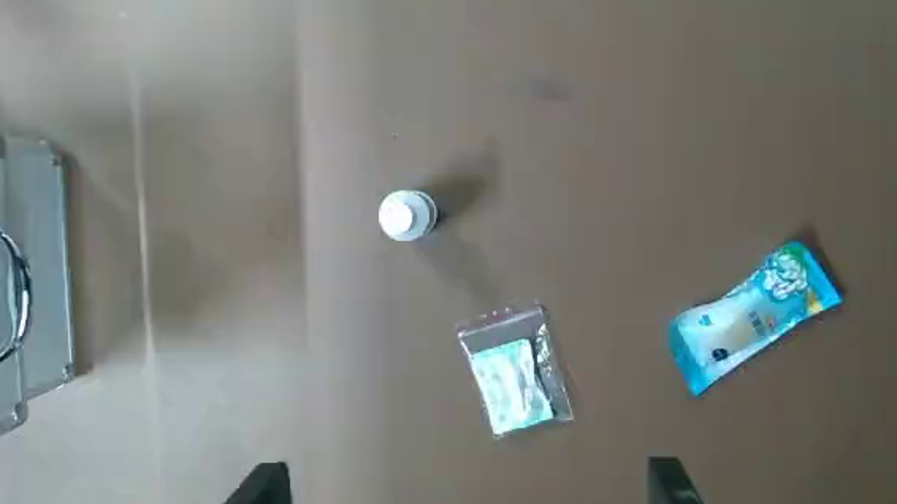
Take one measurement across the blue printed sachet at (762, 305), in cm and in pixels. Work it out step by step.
Actual span ~ 17.6 cm
Opposite edges: (675, 363), (826, 264)
Span in the image = sqrt((826 - 675)**2 + (363 - 264)**2) = 181 px
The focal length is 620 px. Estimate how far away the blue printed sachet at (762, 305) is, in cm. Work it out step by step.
Distance = focal length * actual span / span in the image = 620 * 17.6 / 181 = 60.3 cm
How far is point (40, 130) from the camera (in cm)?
61.7
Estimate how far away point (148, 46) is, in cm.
60.6
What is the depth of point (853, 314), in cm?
61.1
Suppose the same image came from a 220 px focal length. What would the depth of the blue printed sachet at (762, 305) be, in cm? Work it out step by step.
Distance = focal length * actual span / span in the image = 220 * 17.6 / 181 = 21.4 cm
